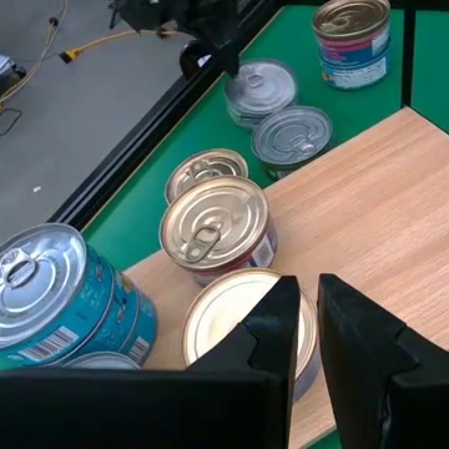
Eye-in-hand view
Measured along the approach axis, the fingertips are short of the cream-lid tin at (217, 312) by 126 millimetres.
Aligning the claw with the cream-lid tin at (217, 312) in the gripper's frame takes 40 millimetres to the left and 82 millimetres down.
